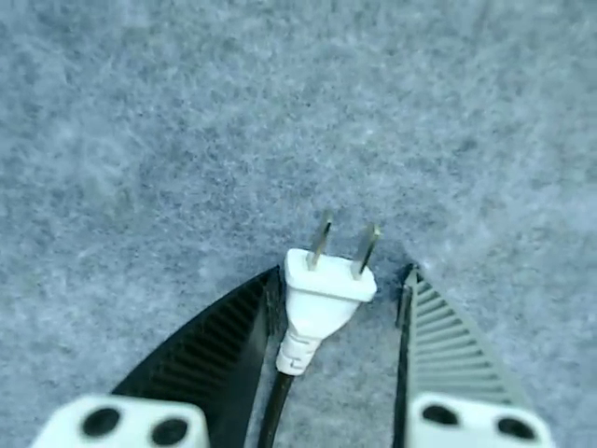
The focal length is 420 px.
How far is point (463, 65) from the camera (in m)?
0.098
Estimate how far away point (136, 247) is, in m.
0.118
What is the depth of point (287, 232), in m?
0.115
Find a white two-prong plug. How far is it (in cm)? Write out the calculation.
Pixel: (328, 287)
Opposite edges: (286, 292), (370, 299)
Size in the image = sqrt((370 - 286)**2 + (299 - 292)**2) = 84 px
Real size ~ 2.2 cm
Depth = focal length * real size / size in the image = 420 * 2.2 / 84 = 11.0 cm
